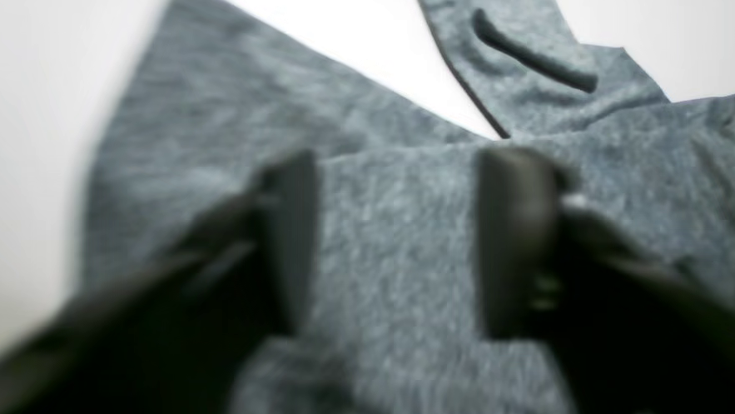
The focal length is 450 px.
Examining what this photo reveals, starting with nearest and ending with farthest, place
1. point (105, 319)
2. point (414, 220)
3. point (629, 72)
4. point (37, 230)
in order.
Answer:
point (105, 319)
point (37, 230)
point (414, 220)
point (629, 72)

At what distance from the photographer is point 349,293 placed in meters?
0.205

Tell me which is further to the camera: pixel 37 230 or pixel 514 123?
pixel 514 123

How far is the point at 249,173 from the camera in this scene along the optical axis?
0.645 feet

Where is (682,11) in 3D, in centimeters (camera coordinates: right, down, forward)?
(24.5, -15.2, 33.0)

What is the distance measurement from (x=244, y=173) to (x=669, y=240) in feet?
0.867

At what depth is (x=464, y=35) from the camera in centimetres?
24.6

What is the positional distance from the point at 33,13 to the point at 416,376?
21.6 centimetres

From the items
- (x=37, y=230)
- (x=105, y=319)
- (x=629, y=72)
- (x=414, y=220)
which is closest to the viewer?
(x=105, y=319)

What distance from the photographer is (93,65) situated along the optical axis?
0.184m

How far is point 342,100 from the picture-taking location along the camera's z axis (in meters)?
0.214

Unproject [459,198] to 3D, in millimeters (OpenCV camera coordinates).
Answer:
(48, -4, 228)

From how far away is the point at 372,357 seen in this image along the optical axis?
0.206 m

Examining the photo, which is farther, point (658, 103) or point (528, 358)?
point (658, 103)

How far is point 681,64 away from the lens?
12.61 inches

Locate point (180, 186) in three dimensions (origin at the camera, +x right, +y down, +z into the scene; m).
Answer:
(-0.074, -0.008, 0.187)

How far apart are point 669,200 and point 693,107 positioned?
3.18 inches

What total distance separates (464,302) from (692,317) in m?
0.171

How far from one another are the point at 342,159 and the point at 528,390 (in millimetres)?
151

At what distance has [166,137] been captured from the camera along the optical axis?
187mm

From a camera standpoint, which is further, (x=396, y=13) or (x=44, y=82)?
(x=396, y=13)

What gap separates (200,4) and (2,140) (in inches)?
3.59

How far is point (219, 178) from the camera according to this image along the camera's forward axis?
19.2cm
